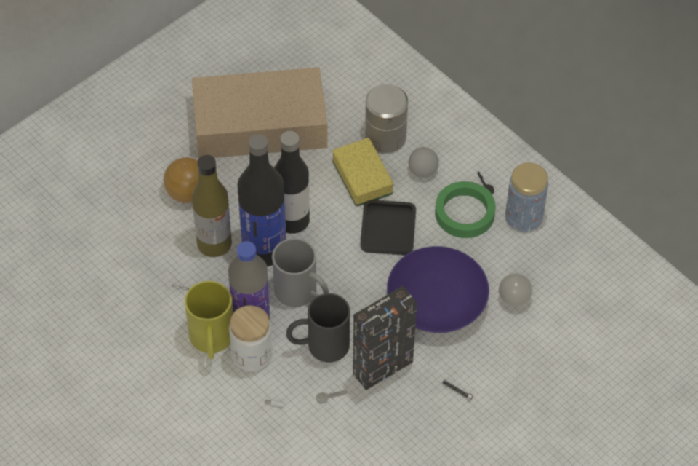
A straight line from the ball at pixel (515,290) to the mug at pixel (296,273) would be 0.36 m long.
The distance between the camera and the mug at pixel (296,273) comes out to 3.03 m.
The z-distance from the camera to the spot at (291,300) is 3.09 m.
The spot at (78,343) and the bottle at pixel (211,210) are 0.31 m apart.
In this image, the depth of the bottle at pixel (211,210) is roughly 3.05 m.
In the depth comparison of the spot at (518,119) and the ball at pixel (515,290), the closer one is the ball at pixel (515,290).
